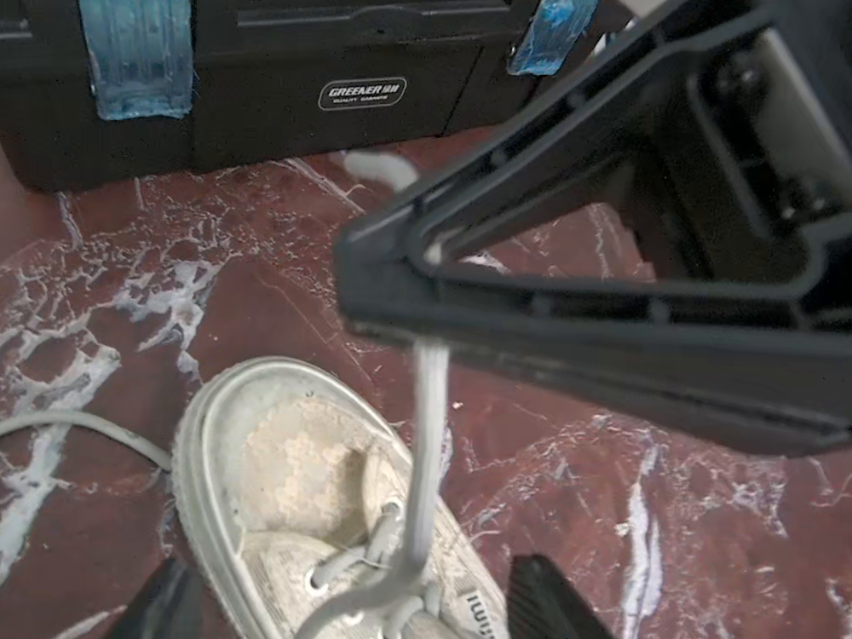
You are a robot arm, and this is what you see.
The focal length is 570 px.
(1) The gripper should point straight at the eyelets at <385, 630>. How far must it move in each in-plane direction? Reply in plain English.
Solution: Lining up the fingers on the eyelets at <385, 630> means moving them 1.2 centimeters right and 11.2 centimeters down.
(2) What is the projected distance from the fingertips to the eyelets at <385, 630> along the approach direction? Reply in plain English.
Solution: To be level with the eyelets at <385, 630>, the gripper must still advance 6.1 centimeters.
